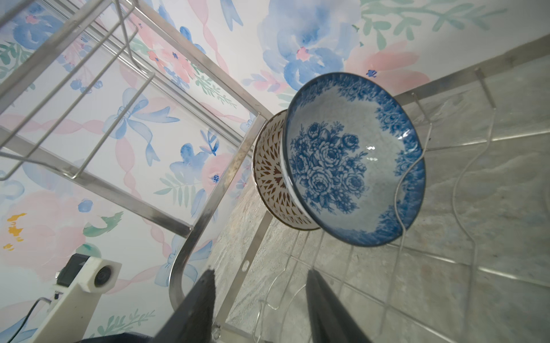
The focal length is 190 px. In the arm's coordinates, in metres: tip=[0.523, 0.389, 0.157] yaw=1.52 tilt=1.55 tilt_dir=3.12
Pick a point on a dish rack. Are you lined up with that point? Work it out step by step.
Dish rack: at (81, 17)
Where the gripper would land if lowered vertically: below the image
Error right in the image: about -0.020 m
Error up in the image: about 0.167 m
Image right, in the arm's axes = (cos(yaw), sin(yaw)) = (cos(1.52), sin(1.52)) = (0.051, 0.999)
Image up, in the arm's axes = (-sin(yaw), cos(yaw)) = (-0.999, 0.051)
Move = error right * image right + error up * image up = -0.020 * (0.051, 0.999) + 0.167 * (-0.999, 0.051) = (-0.168, -0.011) m
Goal = tip + move = (0.523, 0.389) + (-0.168, -0.011) = (0.355, 0.378) m
Length of the move = sqrt((-0.168)^2 + (-0.011)^2) = 0.168 m
Lined up (within 0.02 m)? 0.168 >= 0.02, so no
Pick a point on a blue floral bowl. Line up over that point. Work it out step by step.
Blue floral bowl: at (350, 147)
Where the gripper would land if lowered vertically: below the image
Error right in the image: about 0.070 m
Error up in the image: about 0.095 m
Image right, in the arm's axes = (cos(yaw), sin(yaw)) = (cos(1.52), sin(1.52)) = (0.051, 0.999)
Image up, in the arm's axes = (-sin(yaw), cos(yaw)) = (-0.999, 0.051)
Move = error right * image right + error up * image up = 0.070 * (0.051, 0.999) + 0.095 * (-0.999, 0.051) = (-0.091, 0.075) m
Goal = tip + move = (0.523, 0.389) + (-0.091, 0.075) = (0.432, 0.464) m
Length of the move = sqrt((-0.091)^2 + 0.075^2) = 0.118 m
Lined up before the move (within 0.02 m)? 0.118 >= 0.02, so no
